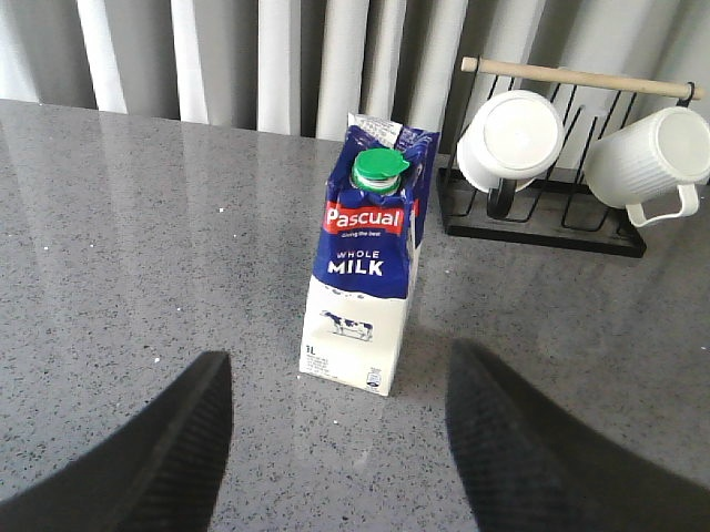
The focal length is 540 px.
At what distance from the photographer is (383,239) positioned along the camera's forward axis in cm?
35.1

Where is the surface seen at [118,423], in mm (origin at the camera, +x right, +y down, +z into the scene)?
(-170, 130, 392)

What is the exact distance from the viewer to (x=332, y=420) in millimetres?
411

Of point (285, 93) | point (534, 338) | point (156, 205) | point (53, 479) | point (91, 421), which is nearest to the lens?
point (53, 479)

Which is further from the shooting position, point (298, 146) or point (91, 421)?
point (298, 146)

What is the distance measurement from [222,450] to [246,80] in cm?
72.1

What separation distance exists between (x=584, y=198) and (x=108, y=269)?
56.8 cm

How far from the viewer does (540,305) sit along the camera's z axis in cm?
54.5

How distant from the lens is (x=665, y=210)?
558 mm

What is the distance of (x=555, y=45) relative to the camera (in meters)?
0.712

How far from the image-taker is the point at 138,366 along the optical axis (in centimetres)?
43.2

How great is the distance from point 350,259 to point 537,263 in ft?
1.041

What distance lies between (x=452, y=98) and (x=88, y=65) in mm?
511

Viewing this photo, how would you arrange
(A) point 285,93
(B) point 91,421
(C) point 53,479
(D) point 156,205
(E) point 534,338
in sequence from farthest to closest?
(A) point 285,93 > (D) point 156,205 > (E) point 534,338 > (B) point 91,421 > (C) point 53,479

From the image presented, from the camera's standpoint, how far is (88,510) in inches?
2.51

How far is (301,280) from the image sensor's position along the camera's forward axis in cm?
53.2

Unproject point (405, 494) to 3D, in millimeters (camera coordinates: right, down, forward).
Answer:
(34, 173, 373)

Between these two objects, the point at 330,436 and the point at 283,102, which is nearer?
the point at 330,436

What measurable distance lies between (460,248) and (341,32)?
311mm

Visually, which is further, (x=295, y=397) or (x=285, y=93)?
(x=285, y=93)

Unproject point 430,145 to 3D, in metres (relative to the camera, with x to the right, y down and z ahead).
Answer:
(0.050, -0.063, 0.359)

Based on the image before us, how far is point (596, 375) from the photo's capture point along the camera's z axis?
480 millimetres

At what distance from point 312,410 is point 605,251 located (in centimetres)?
39.9
